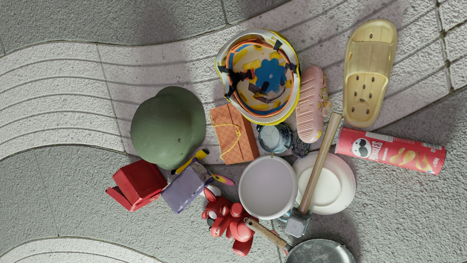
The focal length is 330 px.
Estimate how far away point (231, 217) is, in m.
0.95
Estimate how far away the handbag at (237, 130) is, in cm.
98.0
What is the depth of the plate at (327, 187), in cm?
90.9
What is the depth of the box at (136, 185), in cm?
110.1
